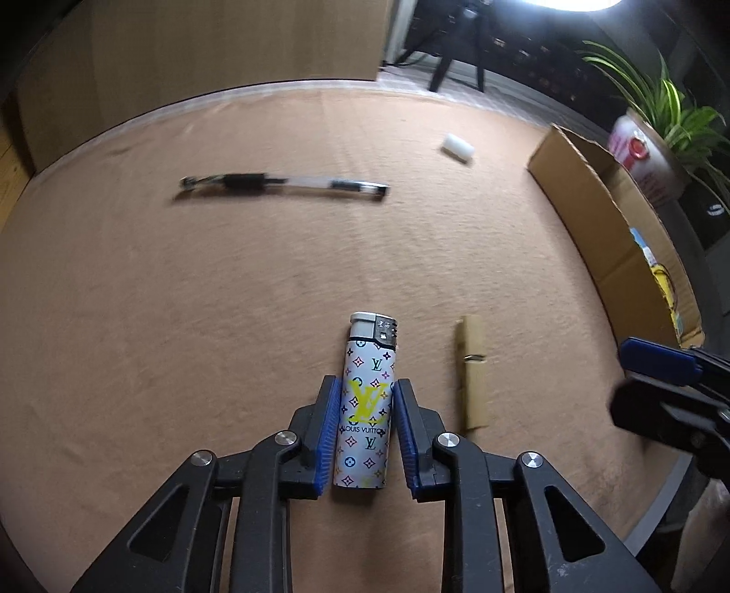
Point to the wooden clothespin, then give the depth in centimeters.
(472, 374), 14 cm
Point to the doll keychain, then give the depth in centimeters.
doll keychain not visible
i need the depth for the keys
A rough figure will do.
not found
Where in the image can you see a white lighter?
(365, 356)
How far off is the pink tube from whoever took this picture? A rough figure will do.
not visible
